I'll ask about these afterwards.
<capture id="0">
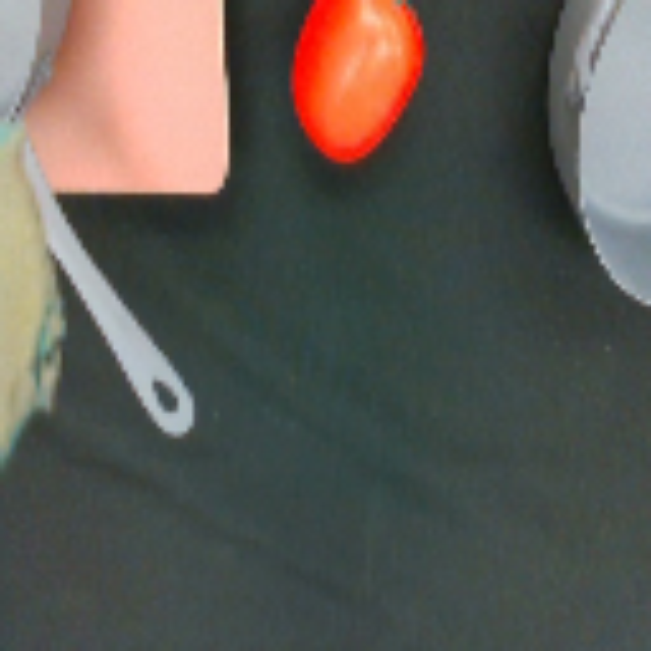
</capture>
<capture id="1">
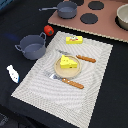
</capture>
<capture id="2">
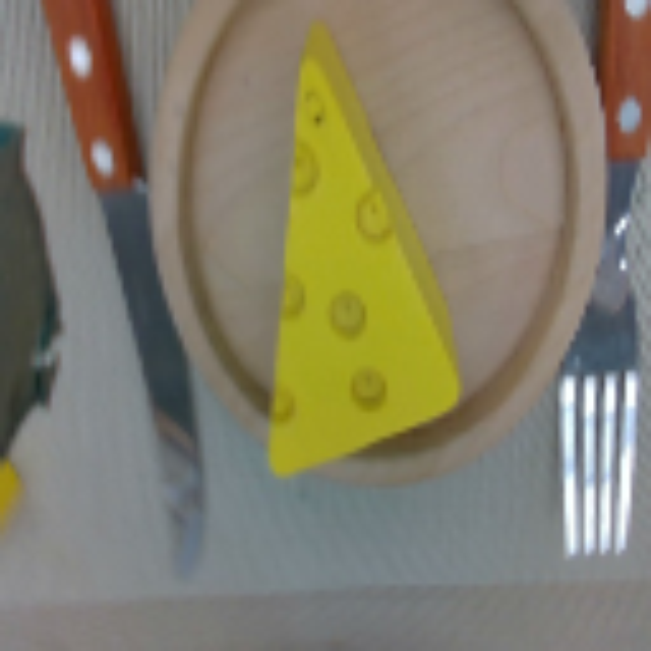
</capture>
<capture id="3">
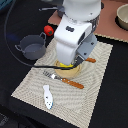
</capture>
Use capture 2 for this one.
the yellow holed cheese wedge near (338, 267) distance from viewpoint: 16 cm.
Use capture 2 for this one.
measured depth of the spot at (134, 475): 22 cm.
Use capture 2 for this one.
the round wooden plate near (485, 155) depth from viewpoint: 18 cm.
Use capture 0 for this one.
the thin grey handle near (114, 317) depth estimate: 23 cm.
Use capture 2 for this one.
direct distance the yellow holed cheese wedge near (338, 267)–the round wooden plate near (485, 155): 5 cm.
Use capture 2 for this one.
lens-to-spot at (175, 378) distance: 21 cm.
